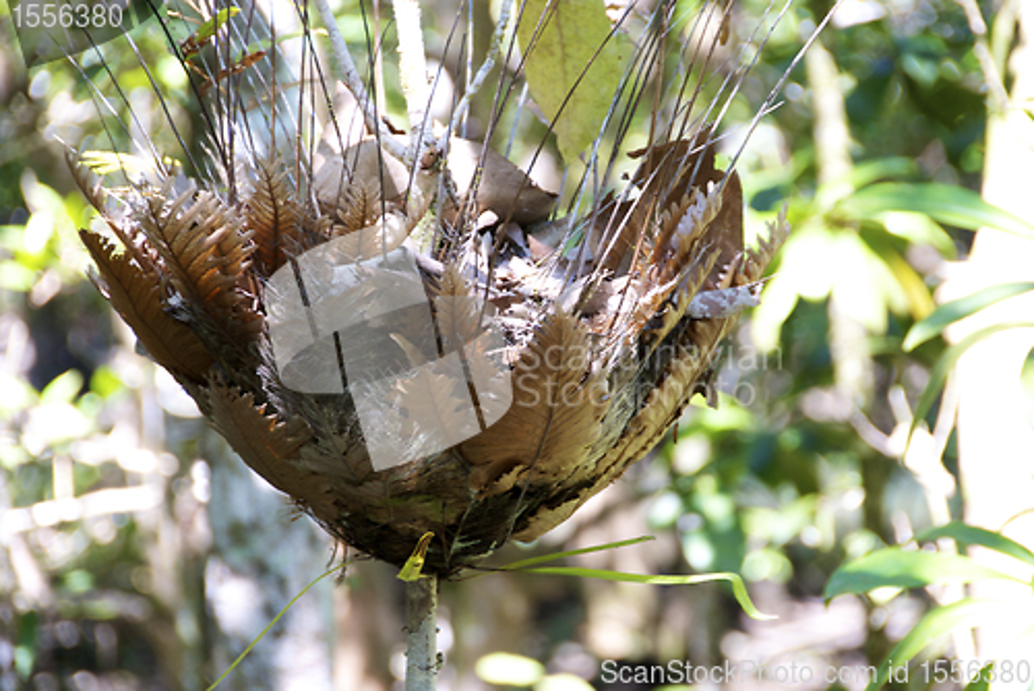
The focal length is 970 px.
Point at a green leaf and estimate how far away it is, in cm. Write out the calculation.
Location: (662, 582)
Edges: (520, 569), (774, 617)
Apparent span = √((774 - 520)² + (617 - 569)²) = 258 px
Actual span ≈ 29.3 cm
Distance = focal length × actual span / apparent span = 970 × 29.3 / 258 = 110.2 cm
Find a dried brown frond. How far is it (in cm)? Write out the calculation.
Location: (544, 410)
Edges: (487, 493), (584, 329)
Apparent span = √((584 - 487)² + (493 - 329)²) = 191 px
Actual span ≈ 16.9 cm
Distance = focal length × actual span / apparent span = 970 × 16.9 / 191 = 85.8 cm
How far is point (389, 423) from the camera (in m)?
0.878
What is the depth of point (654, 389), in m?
0.985
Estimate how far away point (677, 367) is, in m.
0.979
